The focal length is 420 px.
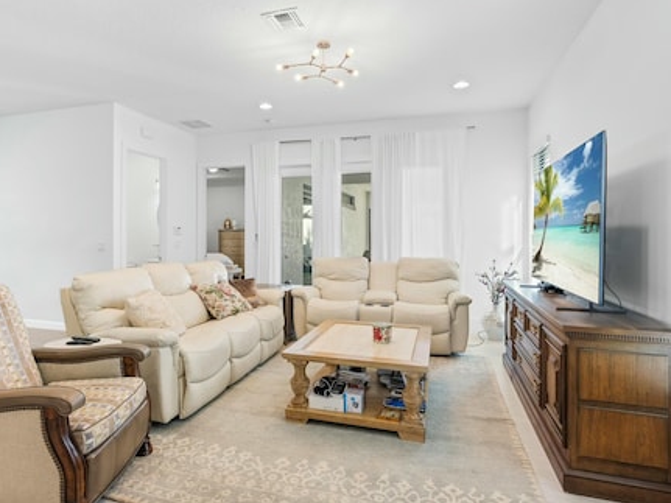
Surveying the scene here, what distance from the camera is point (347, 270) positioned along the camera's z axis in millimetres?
5058

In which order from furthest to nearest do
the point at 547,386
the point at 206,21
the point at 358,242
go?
the point at 358,242 → the point at 206,21 → the point at 547,386

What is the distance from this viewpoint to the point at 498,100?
4962 mm

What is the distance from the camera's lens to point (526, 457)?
2.41 m

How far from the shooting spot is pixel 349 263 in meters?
5.09

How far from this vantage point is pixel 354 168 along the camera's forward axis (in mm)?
5932

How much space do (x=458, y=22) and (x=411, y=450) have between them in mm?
2931

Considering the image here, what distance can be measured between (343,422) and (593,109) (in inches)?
110

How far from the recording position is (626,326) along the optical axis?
2043 millimetres

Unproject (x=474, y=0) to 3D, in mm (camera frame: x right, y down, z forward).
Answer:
(914, -1674, 2792)

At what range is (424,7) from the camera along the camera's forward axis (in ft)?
9.35

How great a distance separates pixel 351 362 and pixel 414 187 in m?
3.52

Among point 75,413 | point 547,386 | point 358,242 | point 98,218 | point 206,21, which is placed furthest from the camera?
point 358,242

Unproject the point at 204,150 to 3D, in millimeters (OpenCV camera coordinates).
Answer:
(-2095, -1614, 6445)

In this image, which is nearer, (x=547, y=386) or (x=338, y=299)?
(x=547, y=386)

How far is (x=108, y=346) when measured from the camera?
2.17 m

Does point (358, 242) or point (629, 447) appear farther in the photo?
point (358, 242)

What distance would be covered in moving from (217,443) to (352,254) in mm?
4688

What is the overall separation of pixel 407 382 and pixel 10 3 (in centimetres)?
357

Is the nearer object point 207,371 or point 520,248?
point 207,371

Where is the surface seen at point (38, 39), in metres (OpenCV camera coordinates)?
(-2.36, -1.68, 3.11)

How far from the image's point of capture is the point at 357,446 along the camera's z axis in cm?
246

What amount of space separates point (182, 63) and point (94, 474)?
130 inches
